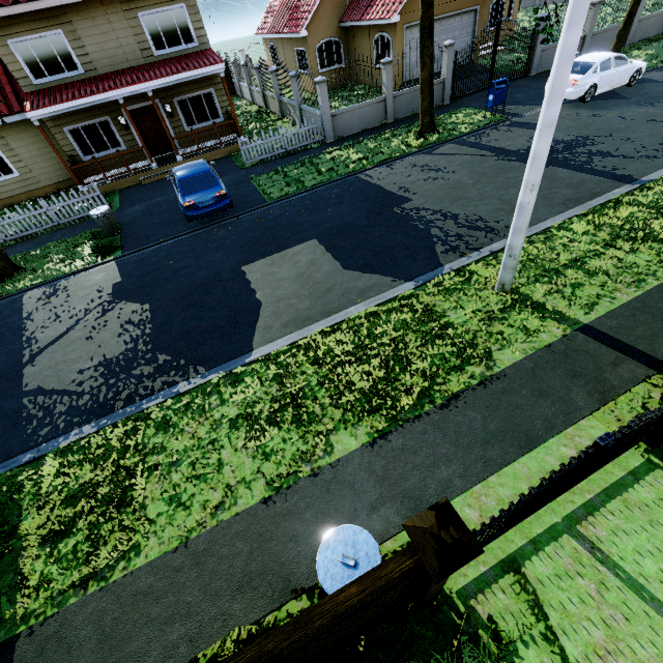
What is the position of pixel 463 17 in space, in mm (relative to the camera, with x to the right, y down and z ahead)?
(7657, -18228, 19219)

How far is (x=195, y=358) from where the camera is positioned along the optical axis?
7227 millimetres

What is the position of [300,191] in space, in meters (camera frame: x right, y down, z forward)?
(-1.16, -5.31, 12.55)

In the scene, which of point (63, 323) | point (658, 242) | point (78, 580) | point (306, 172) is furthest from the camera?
point (306, 172)

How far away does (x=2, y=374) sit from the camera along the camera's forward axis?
7.85 metres

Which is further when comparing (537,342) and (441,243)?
(441,243)

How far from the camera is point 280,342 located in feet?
23.6

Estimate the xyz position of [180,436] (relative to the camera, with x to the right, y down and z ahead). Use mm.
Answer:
(-2650, 1849, 5828)

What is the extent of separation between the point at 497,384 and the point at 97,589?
21.1 ft

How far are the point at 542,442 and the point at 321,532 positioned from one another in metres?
3.35

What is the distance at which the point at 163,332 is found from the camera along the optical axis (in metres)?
8.02

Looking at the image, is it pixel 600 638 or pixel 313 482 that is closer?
pixel 600 638

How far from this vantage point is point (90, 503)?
17.1 feet

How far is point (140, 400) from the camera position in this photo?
668 centimetres

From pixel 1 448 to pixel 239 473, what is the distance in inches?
199

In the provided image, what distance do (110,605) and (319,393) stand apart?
12.9ft

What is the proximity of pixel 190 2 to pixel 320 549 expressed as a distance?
20.5 meters

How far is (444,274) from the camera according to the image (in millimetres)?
7859

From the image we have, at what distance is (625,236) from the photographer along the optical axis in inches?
303

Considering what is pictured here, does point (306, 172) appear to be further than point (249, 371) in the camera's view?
Yes

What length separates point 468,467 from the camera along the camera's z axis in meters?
4.67

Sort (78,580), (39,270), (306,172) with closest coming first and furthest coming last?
(78,580)
(39,270)
(306,172)

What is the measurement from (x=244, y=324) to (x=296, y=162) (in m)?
10.0
